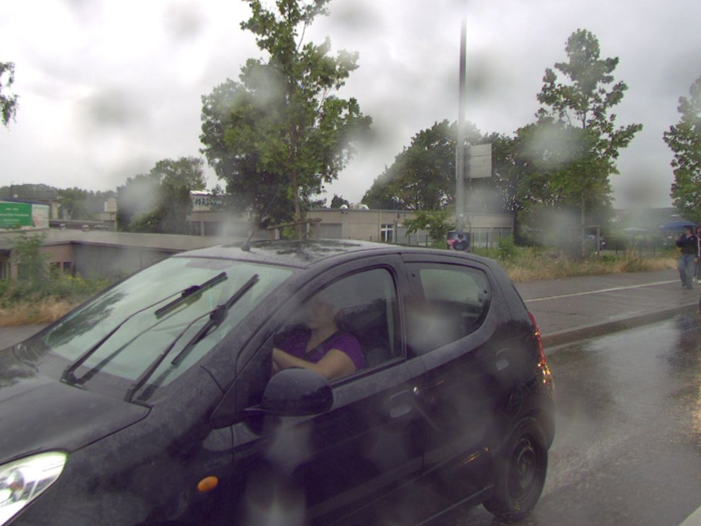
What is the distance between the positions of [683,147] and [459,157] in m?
21.7

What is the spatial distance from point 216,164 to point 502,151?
4852 centimetres

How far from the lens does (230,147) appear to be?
1302 centimetres

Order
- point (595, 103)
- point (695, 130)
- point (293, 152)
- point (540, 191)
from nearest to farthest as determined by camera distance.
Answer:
point (293, 152) < point (595, 103) < point (695, 130) < point (540, 191)

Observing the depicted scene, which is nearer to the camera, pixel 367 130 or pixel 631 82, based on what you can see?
pixel 367 130

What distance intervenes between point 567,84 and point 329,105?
13587 millimetres

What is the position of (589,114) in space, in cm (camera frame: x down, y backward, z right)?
(-502, -2238, 822)

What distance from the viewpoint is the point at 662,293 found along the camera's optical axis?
49.4 ft

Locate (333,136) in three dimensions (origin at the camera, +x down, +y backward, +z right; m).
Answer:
(-2.31, -11.52, -0.36)

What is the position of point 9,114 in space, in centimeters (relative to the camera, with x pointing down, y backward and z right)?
(-768, -3043, -1842)

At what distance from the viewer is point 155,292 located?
10.2ft

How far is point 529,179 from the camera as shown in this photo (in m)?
74.3

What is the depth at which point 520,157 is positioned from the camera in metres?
81.5

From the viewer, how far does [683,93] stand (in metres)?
31.5

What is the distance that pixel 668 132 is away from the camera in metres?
31.6

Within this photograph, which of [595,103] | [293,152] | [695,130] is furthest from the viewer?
[695,130]

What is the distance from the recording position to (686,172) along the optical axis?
101 feet

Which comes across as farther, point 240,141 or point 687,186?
point 687,186

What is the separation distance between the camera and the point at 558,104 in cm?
2298

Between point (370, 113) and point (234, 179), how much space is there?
30831 millimetres

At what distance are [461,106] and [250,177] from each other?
26.9 metres

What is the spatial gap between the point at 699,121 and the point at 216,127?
2851cm

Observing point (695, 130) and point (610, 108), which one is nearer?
point (610, 108)
